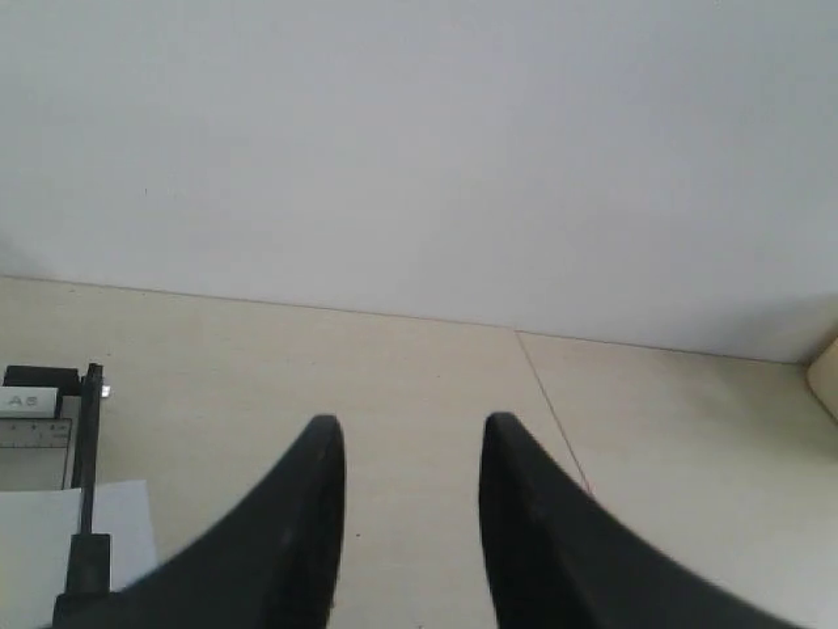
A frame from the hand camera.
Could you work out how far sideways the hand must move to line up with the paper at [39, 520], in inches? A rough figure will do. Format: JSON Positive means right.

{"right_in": -8}

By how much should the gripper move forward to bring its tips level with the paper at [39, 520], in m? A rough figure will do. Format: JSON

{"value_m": 0.18}

